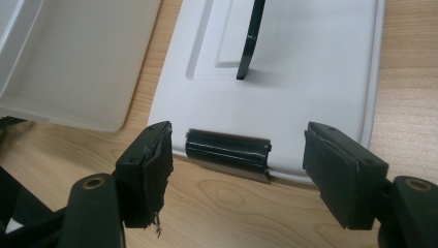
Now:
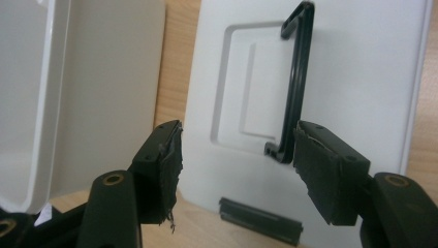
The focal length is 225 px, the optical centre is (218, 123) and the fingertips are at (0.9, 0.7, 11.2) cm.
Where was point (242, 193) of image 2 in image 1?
[210, 121]
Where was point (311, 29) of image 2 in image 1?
out of view
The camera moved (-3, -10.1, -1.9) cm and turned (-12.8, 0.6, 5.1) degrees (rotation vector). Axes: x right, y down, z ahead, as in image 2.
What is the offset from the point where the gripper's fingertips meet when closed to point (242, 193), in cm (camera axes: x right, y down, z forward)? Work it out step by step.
Same point in image 1: (210, 121)
Lens distortion: small
Without the rotation = (210, 121) rotated by (12.8, -0.6, -5.1) degrees = (205, 71)
Shift in y = 71 - 193 = -122 px
Pixels from centre = 71 - 123 = -52 px
Depth = (focal length * move down - pixels from centre * move ahead) / shift = (225 * (-10.1) - (-52) * (-1.9)) / (-122) = (-2272.5 - 98.8) / (-122) = -2371.3 / (-122) = 19.4 cm
Right of the camera = (x - centre x) * depth / focal length = (242 - 218) * 19.4 / 225 = 2.1 cm
Down from the camera = (y - centre y) * depth / focal length = (193 - 123) * 19.4 / 225 = 6.0 cm
From the fingertips = (right, down, depth) - fingertips = (2.1, 6.0, 19.4) - (0.9, 0.7, 11.2) = (1.2, 5.3, 8.2) cm
Between the fingers? no
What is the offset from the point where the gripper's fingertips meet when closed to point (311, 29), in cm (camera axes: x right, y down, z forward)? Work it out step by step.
Same point in image 1: out of view, so can't triangulate
Depth: about 13.7 cm
Right of the camera = (x - centre x) * depth / focal length = (311 - 218) * 13.7 / 225 = 5.7 cm
Down from the camera = (y - centre y) * depth / focal length = (29 - 123) * 13.7 / 225 = -5.7 cm
From the fingertips = (right, down, depth) - fingertips = (5.7, -5.7, 13.7) - (0.9, 0.7, 11.2) = (4.8, -6.4, 2.5) cm
Between the fingers? no
